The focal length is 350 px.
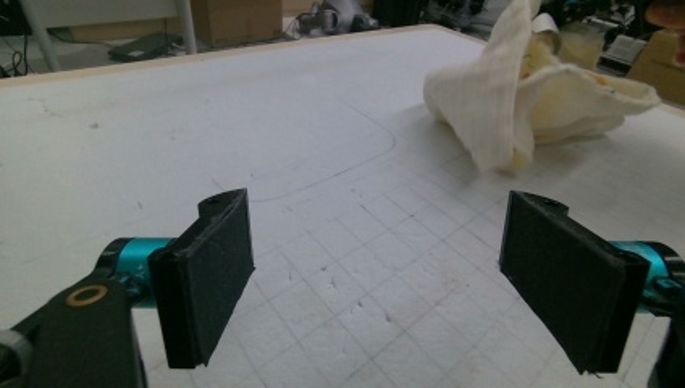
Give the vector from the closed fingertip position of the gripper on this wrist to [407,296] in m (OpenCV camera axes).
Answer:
(0.022, 0.042, 0.054)

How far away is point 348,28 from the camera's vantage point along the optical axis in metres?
2.35

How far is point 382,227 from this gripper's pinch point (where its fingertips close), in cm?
9.1

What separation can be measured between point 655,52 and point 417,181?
10.047 feet

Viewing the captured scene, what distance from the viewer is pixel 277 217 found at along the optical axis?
19.9 centimetres

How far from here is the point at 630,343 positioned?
16.1 centimetres

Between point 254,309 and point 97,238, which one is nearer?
point 254,309

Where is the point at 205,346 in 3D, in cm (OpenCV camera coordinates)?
(-2.7, 3.1, 7.0)

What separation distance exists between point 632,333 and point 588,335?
14.0 centimetres

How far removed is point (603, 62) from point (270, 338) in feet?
11.89

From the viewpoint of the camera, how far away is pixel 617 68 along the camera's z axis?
2.75m

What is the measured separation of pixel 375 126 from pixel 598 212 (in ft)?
0.56

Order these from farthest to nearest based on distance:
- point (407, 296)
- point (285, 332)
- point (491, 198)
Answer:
point (491, 198) → point (407, 296) → point (285, 332)

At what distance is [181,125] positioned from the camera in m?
0.26

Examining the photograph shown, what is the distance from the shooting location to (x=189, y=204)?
0.20m

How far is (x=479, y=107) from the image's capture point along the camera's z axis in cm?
24.1

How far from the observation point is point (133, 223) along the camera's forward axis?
183 mm

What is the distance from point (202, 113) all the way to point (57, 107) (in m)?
0.11

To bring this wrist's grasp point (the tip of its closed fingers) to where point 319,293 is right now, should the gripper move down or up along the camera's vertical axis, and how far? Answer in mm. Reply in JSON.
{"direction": "down", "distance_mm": 39}

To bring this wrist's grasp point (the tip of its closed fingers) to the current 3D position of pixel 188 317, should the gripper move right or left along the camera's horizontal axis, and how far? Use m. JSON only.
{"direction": "left", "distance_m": 0.038}

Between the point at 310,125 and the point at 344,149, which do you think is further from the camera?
the point at 310,125

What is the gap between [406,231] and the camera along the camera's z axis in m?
0.20

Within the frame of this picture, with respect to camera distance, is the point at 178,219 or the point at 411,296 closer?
the point at 411,296

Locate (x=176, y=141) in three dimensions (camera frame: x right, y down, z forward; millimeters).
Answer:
(-116, -37, 245)

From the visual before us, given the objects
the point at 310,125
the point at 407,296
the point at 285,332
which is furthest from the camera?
the point at 310,125

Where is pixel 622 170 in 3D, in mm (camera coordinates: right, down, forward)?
(228, -19, 284)

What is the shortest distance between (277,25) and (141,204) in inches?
98.18
